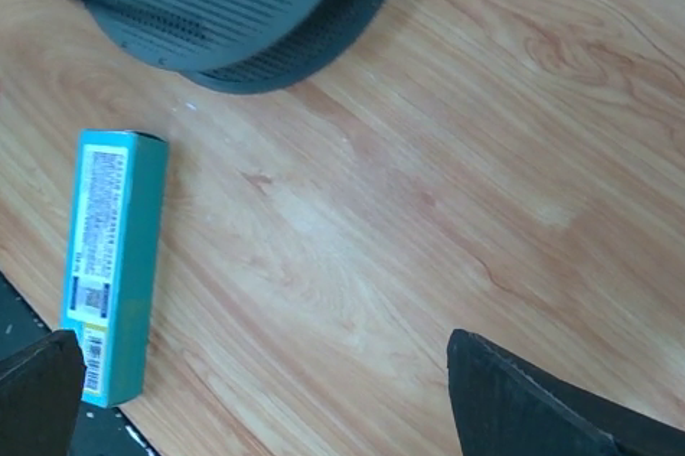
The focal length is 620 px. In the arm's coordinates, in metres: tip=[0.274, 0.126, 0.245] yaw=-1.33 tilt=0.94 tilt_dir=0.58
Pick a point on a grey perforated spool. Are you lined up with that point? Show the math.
Grey perforated spool: pixel (234, 7)
Where the gripper would land if lowered straight down: (425, 296)
Gap right in the image ≈ -0.088 m
Gap up in the image ≈ 0.158 m
Image right, in the arm's axes = (cos(yaw), sin(yaw)) = (cos(-1.33), sin(-1.33)) = (0.238, -0.971)
Image up, in the arm's axes = (-sin(yaw), cos(yaw)) = (0.971, 0.238)
Move = gap right × image right + gap up × image up = -0.088 × (0.238, -0.971) + 0.158 × (0.971, 0.238) = (0.132, 0.123) m
New position = tip + move = (0.274, 0.126) + (0.132, 0.123) = (0.406, 0.249) m
Distance to move = √(0.132² + 0.123²) = 0.180 m
Lined up (within 0.02 m)? 0.180 ≥ 0.02, so no
